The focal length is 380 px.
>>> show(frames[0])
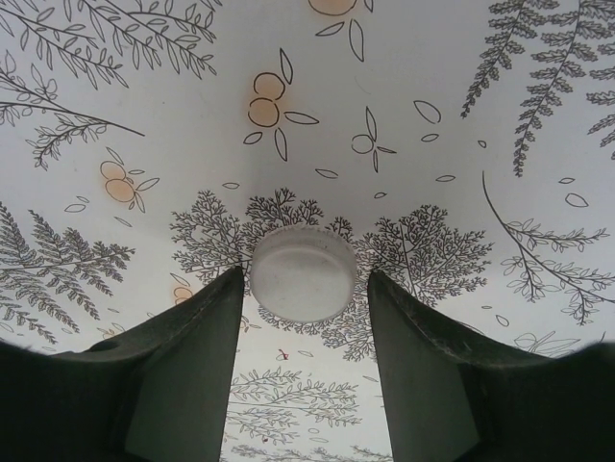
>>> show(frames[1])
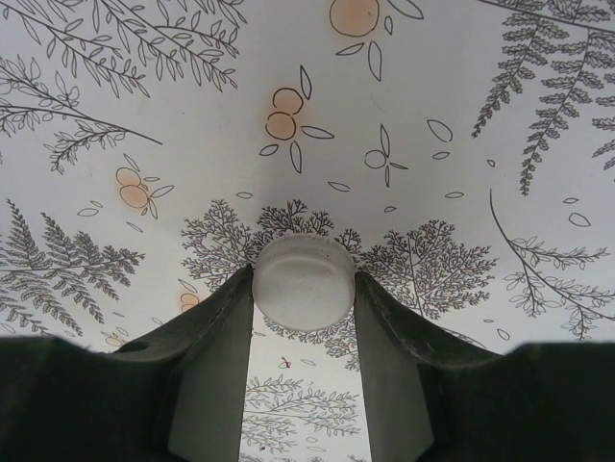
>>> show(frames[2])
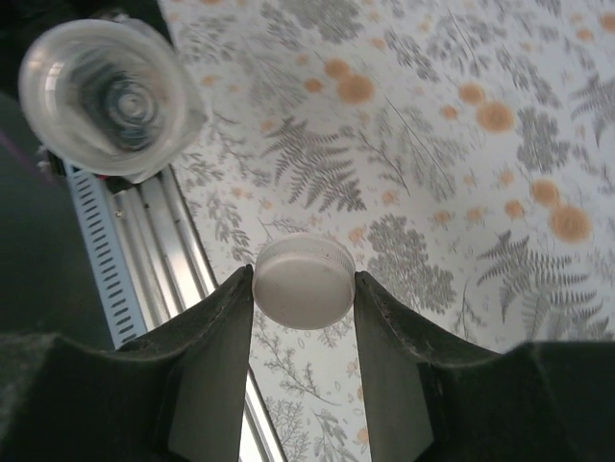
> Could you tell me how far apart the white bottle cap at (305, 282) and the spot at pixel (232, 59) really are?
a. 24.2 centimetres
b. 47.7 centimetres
b.
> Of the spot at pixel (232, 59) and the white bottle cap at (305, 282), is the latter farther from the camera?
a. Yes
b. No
b.
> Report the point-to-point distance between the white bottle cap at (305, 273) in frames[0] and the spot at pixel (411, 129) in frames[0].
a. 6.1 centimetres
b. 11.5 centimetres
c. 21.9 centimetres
a.
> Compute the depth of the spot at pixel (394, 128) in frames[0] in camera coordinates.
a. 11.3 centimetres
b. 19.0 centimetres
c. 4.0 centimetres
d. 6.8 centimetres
a.
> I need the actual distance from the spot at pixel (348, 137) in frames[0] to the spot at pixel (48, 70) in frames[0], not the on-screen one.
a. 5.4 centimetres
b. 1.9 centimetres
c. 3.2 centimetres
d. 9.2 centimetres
d.
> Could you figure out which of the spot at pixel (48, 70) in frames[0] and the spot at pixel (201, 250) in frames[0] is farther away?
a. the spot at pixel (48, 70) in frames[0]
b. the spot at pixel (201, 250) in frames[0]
b.
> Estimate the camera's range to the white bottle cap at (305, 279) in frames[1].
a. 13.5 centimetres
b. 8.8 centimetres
a.
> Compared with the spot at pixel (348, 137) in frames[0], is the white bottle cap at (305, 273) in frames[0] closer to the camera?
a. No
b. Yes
a.
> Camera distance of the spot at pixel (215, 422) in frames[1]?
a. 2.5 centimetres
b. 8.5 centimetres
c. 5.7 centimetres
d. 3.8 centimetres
b.
